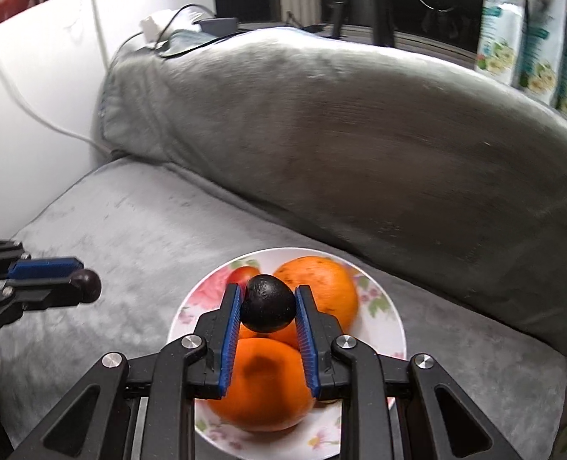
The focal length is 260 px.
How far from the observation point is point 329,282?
0.171 m

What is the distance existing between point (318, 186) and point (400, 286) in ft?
0.414

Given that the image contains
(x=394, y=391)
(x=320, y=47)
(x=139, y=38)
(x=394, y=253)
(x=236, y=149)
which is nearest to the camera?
(x=394, y=391)

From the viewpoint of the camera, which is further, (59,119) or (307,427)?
(59,119)

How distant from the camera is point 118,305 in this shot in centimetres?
22.6

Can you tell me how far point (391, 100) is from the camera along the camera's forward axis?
0.509 ft

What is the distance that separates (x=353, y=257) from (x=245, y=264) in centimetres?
11.5

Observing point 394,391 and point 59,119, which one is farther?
point 59,119

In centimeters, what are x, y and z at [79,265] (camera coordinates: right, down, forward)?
(-13.2, 2.4, 13.2)

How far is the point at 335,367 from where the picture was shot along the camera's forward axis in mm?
74

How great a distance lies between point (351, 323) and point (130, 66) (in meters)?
0.472

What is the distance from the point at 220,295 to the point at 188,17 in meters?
0.390

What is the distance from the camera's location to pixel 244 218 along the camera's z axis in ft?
1.022

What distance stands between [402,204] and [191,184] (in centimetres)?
29.6

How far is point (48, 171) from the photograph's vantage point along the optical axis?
0.342 metres

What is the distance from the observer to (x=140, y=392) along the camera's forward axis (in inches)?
2.38

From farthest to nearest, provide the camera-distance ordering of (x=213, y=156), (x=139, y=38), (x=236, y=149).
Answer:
1. (x=139, y=38)
2. (x=213, y=156)
3. (x=236, y=149)

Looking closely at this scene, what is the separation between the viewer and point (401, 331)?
0.173 meters

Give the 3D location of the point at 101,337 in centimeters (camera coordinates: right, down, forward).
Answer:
(-17.9, 10.9, 19.8)

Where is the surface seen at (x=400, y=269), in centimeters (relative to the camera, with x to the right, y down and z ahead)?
(11.9, 4.0, 24.5)

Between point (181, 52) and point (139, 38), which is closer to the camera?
point (181, 52)

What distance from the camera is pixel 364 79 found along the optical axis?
157mm

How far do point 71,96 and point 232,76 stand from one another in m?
0.385
